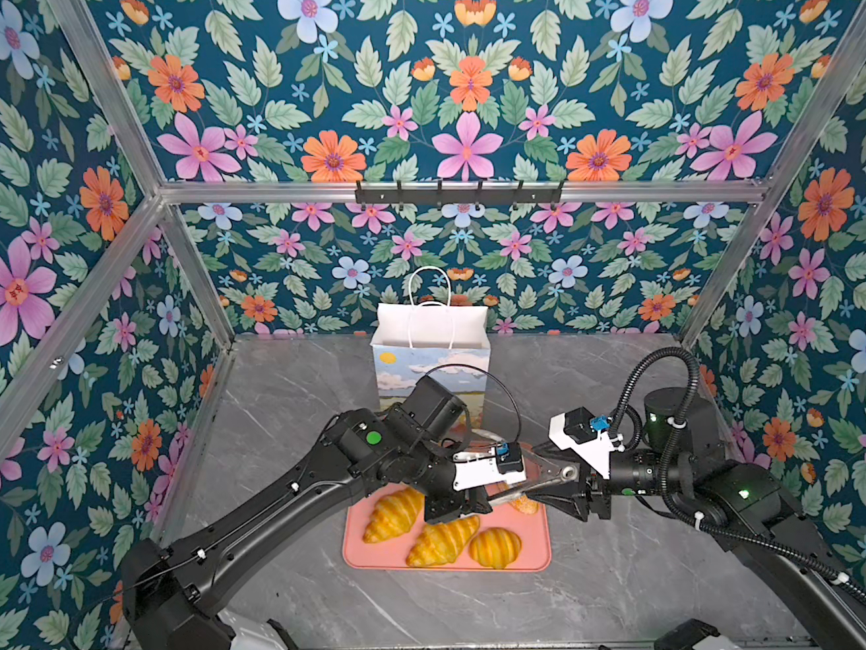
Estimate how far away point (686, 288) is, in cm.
115.6
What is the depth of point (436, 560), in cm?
85.3
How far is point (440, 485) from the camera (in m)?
0.61
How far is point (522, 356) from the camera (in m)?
1.20
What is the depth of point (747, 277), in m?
1.05
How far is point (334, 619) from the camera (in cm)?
82.5
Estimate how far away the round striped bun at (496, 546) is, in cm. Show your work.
Edges: (473, 535), (518, 558)
True size ≈ 8.9 cm
Size in the image = √((518 - 473)² + (558 - 535)²) = 51 px
Focal length ≈ 480 px
Distance = focal length × true size / size in the image = 480 × 8.9 / 51 = 83.8 cm
